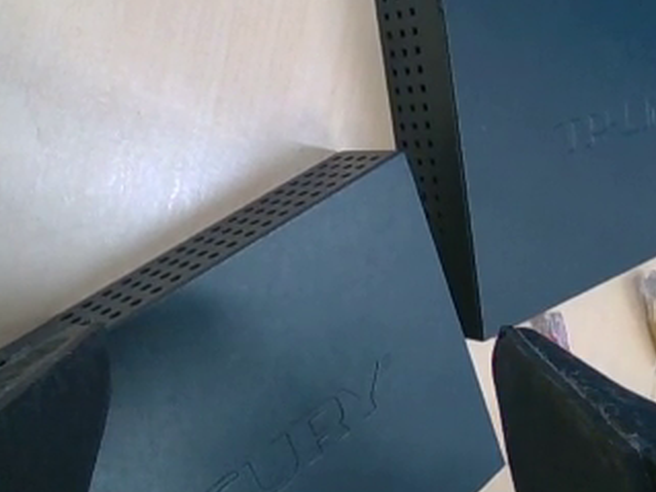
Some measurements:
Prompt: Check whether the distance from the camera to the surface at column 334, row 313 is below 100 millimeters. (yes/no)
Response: no

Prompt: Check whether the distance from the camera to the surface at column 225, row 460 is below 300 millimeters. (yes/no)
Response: yes

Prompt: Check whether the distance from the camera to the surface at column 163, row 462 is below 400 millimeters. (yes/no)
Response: yes

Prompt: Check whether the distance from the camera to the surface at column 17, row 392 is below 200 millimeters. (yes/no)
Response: yes

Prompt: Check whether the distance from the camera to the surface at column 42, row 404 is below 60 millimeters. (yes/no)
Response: no

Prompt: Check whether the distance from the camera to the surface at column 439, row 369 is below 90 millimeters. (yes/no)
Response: no

